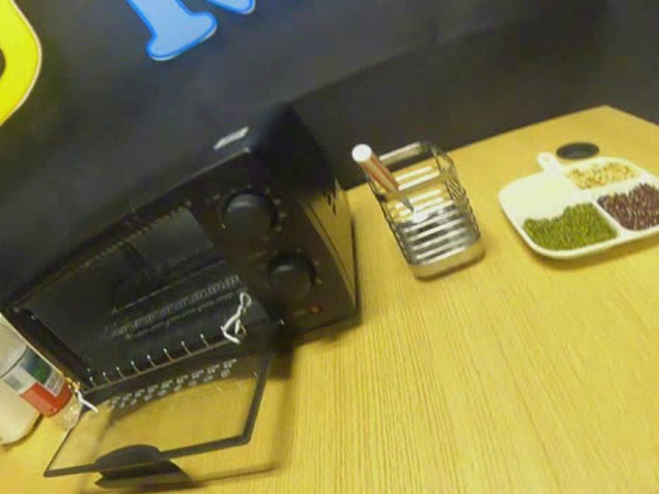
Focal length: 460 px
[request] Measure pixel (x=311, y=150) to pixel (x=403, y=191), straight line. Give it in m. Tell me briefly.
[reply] I'd say 0.182 meters.
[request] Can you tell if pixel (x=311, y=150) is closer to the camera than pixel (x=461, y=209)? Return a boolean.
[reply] False
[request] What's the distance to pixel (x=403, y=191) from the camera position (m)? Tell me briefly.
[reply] It's 0.356 meters away.
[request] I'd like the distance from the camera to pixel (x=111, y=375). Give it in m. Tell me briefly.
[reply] Looks like 0.399 meters.
